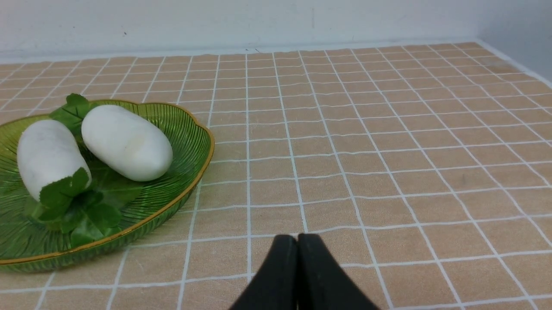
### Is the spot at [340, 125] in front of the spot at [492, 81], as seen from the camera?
Yes.

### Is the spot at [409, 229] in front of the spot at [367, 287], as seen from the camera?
No.

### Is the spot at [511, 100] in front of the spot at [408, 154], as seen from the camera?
No.

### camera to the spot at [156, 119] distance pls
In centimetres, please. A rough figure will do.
44 cm.

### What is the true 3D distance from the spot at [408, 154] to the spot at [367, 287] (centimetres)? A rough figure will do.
19 cm.

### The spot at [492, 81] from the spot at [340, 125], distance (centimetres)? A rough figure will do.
28 cm.

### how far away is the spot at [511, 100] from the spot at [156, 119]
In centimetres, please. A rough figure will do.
46 cm.

